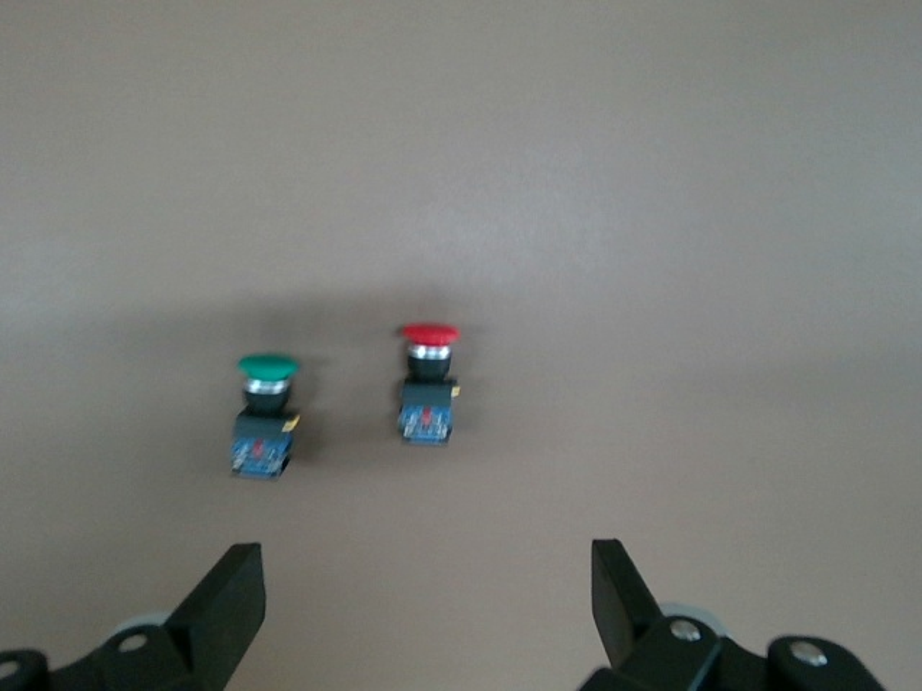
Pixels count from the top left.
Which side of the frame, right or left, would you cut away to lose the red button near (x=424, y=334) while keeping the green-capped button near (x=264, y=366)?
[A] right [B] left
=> [A]
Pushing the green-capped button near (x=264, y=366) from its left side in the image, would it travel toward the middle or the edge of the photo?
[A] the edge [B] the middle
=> [B]
